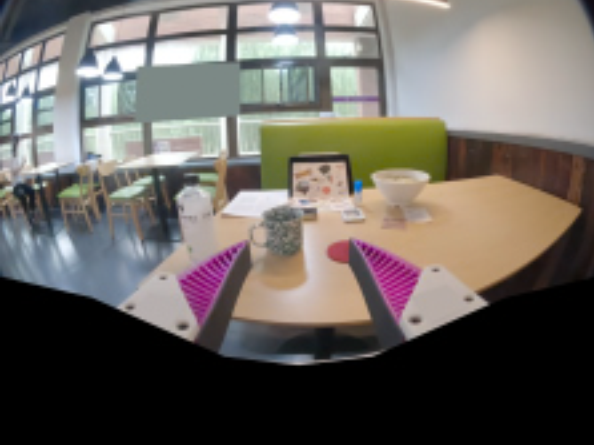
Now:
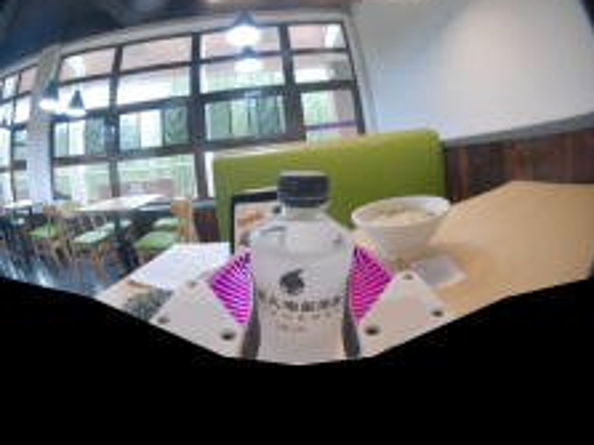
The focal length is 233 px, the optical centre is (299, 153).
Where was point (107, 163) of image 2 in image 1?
[140, 123]
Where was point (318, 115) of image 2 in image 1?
[344, 88]
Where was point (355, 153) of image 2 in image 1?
[375, 130]
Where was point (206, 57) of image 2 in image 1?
[241, 26]
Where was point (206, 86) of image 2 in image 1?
[240, 54]
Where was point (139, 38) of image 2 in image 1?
[176, 6]
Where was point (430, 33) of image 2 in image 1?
[452, 31]
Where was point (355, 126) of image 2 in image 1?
[377, 102]
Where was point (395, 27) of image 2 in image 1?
[422, 19]
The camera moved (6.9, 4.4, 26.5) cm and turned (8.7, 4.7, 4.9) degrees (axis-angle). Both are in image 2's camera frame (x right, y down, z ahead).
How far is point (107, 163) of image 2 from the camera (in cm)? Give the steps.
Match in image 1: (140, 123)
Lens distortion: too large to triangulate
Depth by eye ≈ 231.5 cm
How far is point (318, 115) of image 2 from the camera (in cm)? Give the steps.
Match in image 1: (344, 88)
Lens distortion: small
Without the rotation = (344, 88) rotated by (-8.7, -4.7, -4.9) degrees = (319, 123)
Parallax in y = 123 - 115 = 8 px, too small to triangulate
Depth by eye ≈ 317.6 cm
